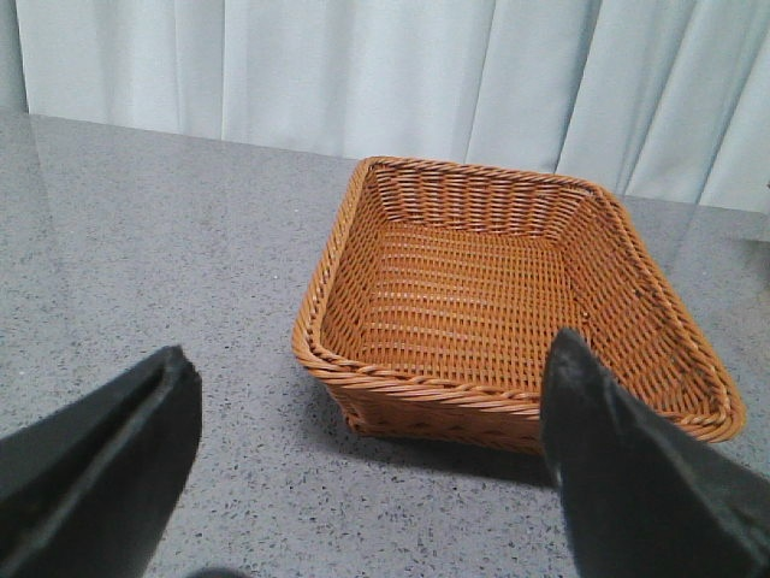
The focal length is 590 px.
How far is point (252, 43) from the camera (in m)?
0.704
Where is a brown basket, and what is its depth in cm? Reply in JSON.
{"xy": [505, 302], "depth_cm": 48.1}
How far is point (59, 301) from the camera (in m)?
0.434
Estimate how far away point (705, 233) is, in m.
0.685
